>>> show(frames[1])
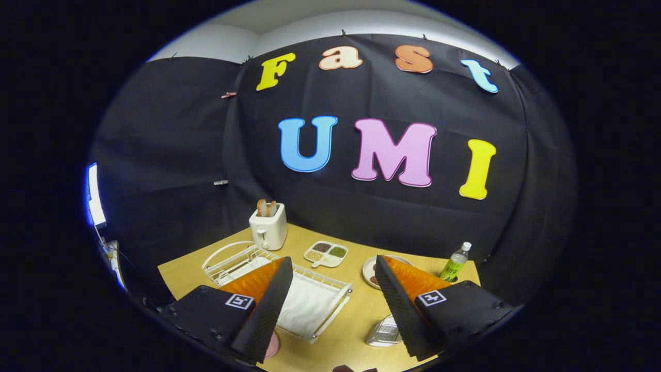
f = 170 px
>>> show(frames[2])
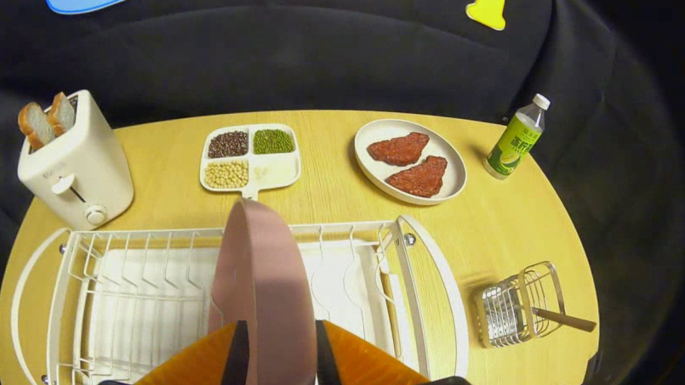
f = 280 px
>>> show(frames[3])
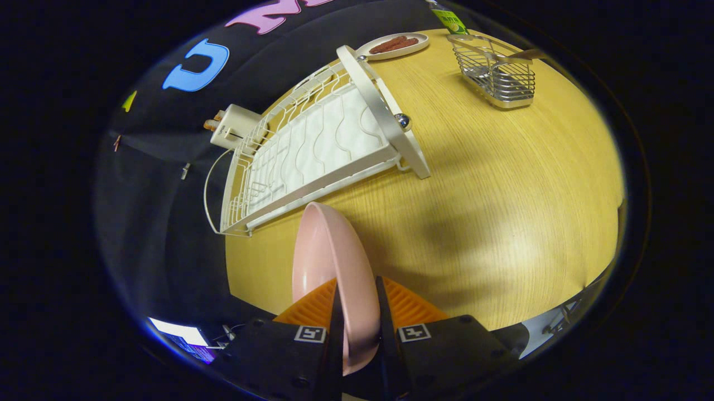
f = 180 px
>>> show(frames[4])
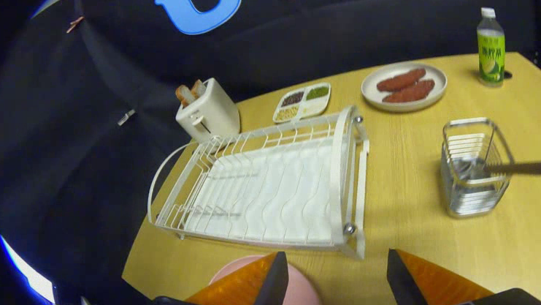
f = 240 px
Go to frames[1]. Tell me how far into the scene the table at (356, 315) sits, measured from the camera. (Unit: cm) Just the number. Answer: 34.9
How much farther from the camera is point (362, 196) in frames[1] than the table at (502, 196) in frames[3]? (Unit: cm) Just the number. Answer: 62.1
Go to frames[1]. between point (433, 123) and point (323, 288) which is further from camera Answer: point (433, 123)
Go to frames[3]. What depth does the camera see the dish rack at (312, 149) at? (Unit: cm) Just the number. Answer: 28.6
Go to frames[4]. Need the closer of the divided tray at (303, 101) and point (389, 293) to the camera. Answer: point (389, 293)
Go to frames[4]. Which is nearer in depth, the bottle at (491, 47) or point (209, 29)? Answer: bottle at (491, 47)
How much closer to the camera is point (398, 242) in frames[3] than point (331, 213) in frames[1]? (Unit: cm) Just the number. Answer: 65.1
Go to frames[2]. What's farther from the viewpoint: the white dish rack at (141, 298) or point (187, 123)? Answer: point (187, 123)
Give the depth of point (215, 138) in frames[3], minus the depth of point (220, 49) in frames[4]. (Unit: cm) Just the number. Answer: -41.6
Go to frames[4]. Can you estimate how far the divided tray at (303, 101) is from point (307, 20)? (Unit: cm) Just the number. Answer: 29.5
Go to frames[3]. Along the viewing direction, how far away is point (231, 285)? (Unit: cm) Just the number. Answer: 44.1
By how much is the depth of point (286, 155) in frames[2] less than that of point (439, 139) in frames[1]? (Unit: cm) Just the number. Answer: 13.8
